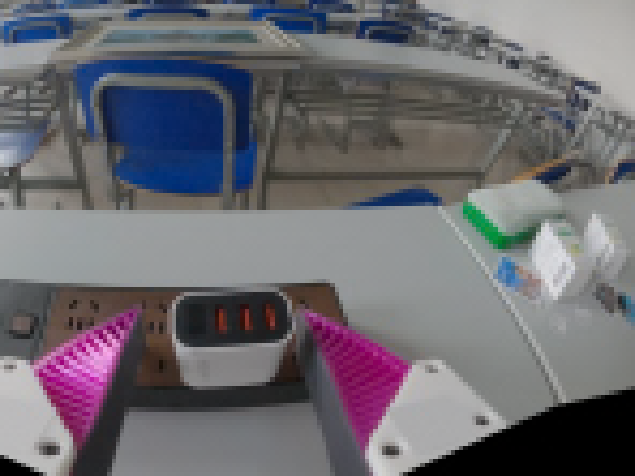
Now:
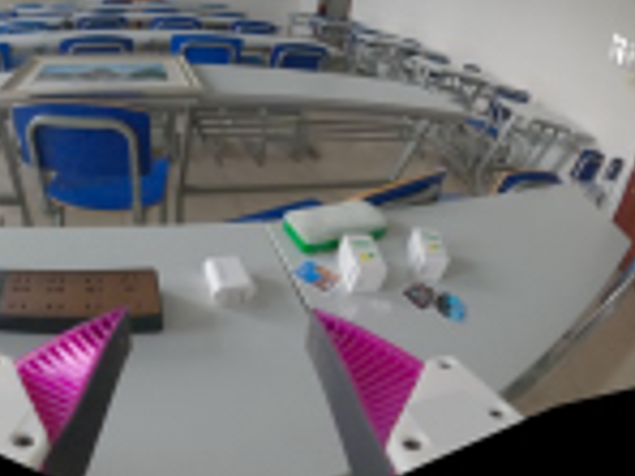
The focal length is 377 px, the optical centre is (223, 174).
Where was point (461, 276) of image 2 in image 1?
[629, 273]
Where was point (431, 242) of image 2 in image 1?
[610, 230]
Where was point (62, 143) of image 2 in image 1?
[137, 110]
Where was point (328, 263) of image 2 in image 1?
[522, 261]
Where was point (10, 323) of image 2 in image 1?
hidden
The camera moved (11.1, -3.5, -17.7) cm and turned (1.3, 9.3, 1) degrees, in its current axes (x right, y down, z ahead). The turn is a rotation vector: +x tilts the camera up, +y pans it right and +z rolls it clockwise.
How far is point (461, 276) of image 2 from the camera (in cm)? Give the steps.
In image 1: (629, 273)
Lens distortion: too large to triangulate
Depth ≈ 48.7 cm
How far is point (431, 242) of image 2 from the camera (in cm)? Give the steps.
In image 1: (610, 230)
Lens distortion: too large to triangulate
Depth ≈ 48.5 cm
